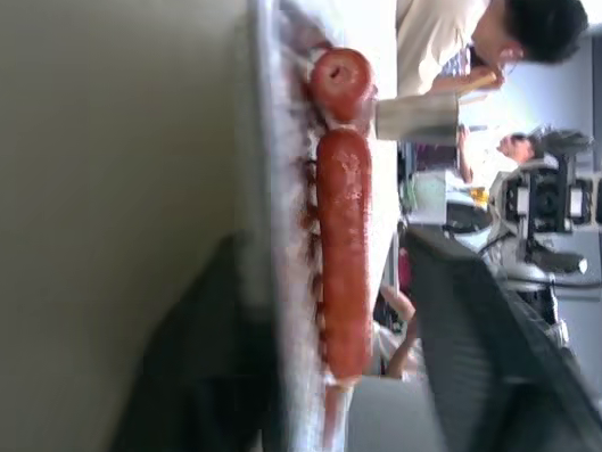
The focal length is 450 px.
range to the spot at pixel <367, 129> = 11.6cm.
the spot at pixel <323, 347> depth value = 11.2cm.
measured distance the spot at pixel <173, 30> to the spot at pixel <484, 307> = 8.8cm.
the spot at pixel <352, 335> vs the spot at pixel <588, 395> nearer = The spot at pixel <588, 395>.
straight-line distance the spot at pixel <367, 129> to the spot at pixel <352, 335> = 5.3cm.
